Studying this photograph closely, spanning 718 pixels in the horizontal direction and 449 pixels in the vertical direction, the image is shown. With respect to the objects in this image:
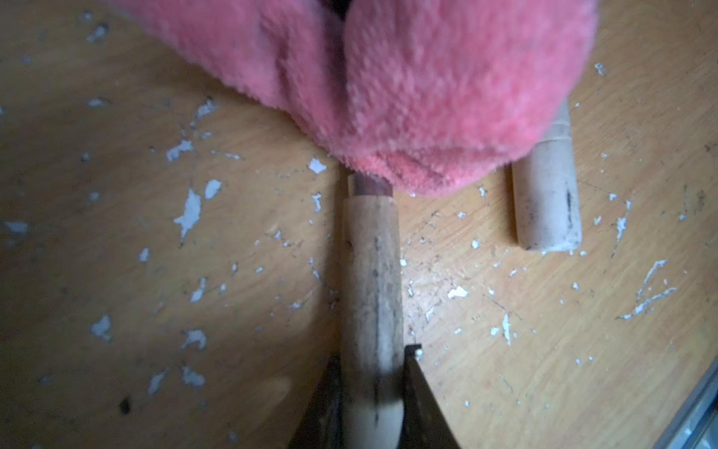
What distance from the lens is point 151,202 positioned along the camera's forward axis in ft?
0.272

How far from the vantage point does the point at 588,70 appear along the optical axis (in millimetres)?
146

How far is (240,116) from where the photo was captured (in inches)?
3.59

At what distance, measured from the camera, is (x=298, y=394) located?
0.094 metres

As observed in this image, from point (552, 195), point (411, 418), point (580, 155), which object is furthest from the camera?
point (580, 155)

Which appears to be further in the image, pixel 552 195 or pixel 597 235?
pixel 597 235

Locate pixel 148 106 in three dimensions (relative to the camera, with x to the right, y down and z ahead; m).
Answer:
(-0.073, -0.038, 0.083)

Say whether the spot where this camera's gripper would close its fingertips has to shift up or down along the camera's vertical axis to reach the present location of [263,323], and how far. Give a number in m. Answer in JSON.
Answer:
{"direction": "up", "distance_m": 0.018}

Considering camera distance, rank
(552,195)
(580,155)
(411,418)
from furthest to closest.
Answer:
(580,155), (552,195), (411,418)

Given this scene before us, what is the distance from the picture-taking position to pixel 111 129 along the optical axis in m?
0.080

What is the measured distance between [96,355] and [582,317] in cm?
21.2

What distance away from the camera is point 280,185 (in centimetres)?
9.5

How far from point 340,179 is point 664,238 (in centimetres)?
21.4

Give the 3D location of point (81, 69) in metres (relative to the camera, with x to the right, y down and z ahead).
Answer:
(-0.089, -0.046, 0.078)

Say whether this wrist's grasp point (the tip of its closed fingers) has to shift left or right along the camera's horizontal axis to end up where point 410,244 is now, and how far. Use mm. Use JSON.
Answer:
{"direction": "right", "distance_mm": 19}

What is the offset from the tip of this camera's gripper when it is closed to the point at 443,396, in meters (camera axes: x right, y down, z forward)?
(0.034, 0.020, 0.017)

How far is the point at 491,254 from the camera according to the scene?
12.2 centimetres

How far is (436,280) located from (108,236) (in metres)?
0.119

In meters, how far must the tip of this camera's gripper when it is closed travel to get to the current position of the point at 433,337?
0.033

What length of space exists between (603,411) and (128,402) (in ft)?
0.738

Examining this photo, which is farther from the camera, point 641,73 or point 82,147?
point 641,73

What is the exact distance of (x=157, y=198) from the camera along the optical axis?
83 mm

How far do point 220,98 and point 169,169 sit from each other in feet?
0.095

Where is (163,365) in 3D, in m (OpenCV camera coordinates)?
(-0.067, 0.042, 0.083)

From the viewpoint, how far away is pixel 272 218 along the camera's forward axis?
0.306ft

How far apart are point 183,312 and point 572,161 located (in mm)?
162

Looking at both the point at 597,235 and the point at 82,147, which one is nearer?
the point at 82,147
